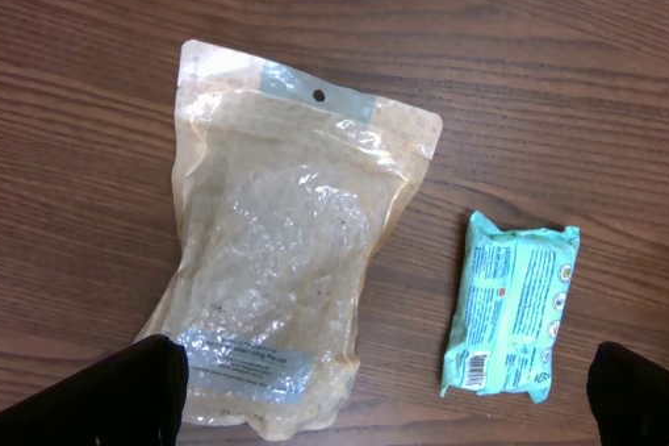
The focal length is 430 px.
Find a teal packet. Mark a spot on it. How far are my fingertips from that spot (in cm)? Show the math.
Where the fingertips would meet: at (378, 361), depth ≈ 9.5 cm
Teal packet: at (519, 261), depth ≈ 27.5 cm
Forward = object depth - fingertip depth = 27.5 - 9.5 = 18.0 cm
Right of the fingertips ≈ 9.0 cm
Down from the fingertips ≈ -0.1 cm
Distance = √(forward² + right² + down²) = √(18.0² + 9.0² + (-0.1)²) = 20.1 cm
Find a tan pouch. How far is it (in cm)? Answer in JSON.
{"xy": [306, 151], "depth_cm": 25.0}
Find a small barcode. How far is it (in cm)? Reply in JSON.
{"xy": [476, 369], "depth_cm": 28.8}
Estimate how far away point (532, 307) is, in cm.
28.1
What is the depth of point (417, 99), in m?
0.29
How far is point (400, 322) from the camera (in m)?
0.30
